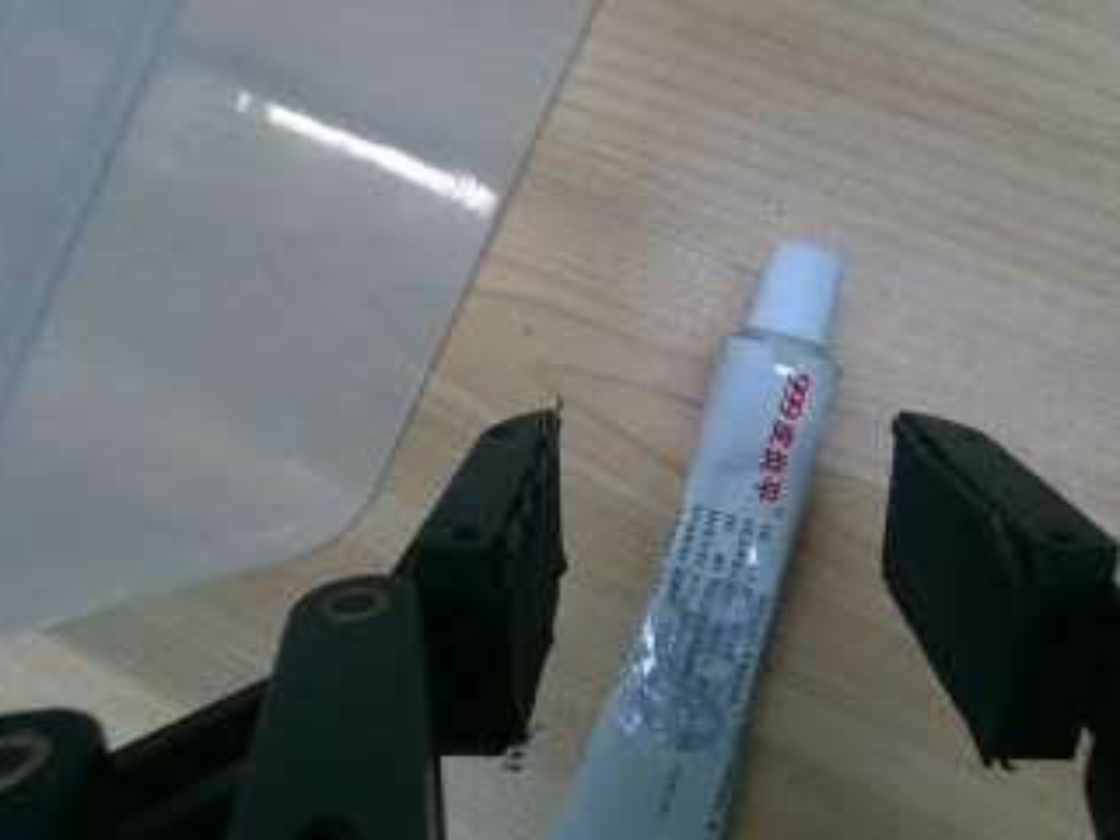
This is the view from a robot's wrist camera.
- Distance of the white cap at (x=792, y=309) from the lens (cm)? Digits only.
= 13.1
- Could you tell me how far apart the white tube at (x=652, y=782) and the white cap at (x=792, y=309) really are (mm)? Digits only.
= 86
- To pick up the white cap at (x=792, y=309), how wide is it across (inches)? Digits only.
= 0.5
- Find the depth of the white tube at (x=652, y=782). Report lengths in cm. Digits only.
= 13.4
